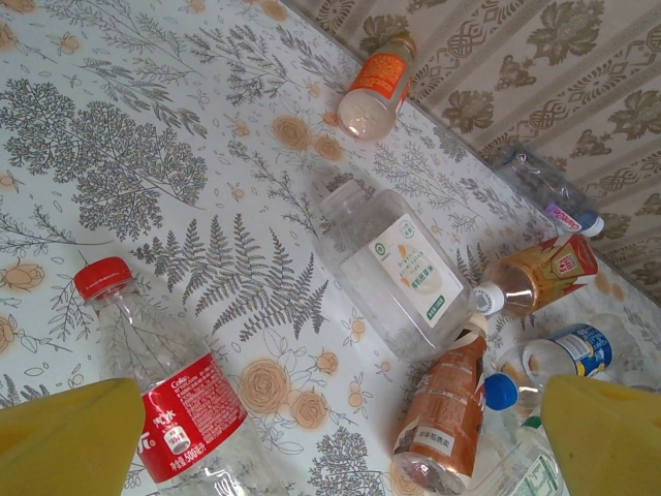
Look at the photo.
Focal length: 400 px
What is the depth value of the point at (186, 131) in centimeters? 34.2
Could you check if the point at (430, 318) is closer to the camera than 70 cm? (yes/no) yes
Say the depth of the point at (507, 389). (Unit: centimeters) 36.1
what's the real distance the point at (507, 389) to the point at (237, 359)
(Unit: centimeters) 24.1
